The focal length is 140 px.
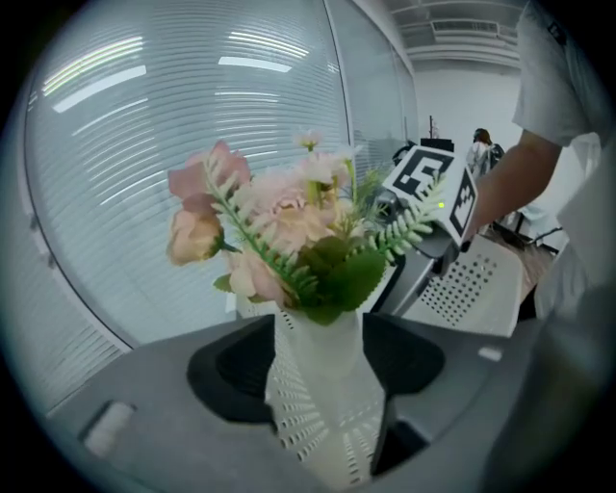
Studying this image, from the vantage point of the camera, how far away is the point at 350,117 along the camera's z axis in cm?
59.7

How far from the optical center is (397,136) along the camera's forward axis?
41.33 inches

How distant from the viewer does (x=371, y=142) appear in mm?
777

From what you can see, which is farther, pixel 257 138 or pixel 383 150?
pixel 383 150

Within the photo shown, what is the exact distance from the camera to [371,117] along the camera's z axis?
71.5cm

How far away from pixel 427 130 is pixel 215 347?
2958mm

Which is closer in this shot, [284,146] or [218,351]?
[218,351]

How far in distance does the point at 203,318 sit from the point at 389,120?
1680 mm

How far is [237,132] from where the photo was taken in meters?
0.334

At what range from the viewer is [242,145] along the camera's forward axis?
1.177 feet

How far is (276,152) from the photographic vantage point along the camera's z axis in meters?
0.439

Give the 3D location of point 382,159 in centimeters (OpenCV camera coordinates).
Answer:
(52.9, -63.7, 93.4)

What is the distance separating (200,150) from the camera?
0.287 meters

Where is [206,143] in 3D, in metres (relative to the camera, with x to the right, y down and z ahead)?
(-0.283, -0.269, 0.291)

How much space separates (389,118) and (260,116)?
44.96 inches

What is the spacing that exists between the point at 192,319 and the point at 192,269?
183 mm

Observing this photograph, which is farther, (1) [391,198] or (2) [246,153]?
(2) [246,153]

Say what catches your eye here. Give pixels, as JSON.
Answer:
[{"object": "flowers", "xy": [288, 217]}, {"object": "white perforated vase", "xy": [322, 385]}]
